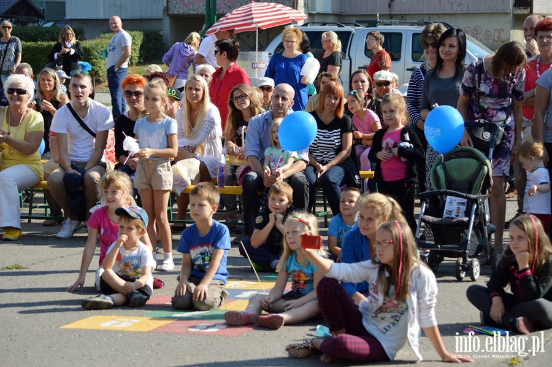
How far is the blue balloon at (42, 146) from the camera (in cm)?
1886.0
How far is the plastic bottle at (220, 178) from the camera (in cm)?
1580.4
